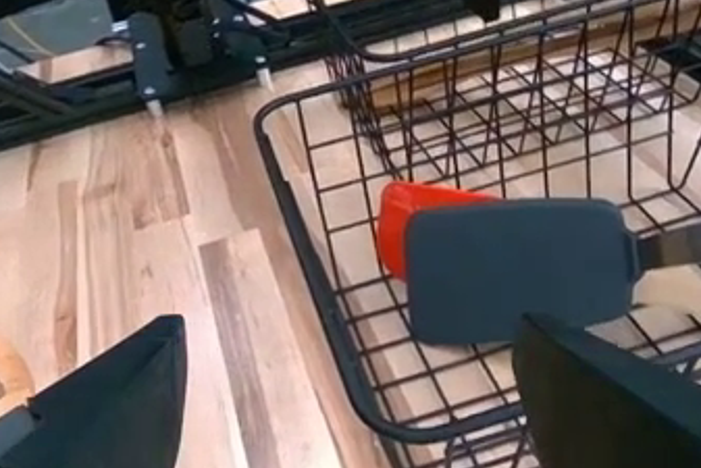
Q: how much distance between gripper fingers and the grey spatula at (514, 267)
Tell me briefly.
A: approx 0.267 m
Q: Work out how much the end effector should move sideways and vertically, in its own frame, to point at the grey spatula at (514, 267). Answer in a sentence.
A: Move 0.103 m right and 0.092 m down.
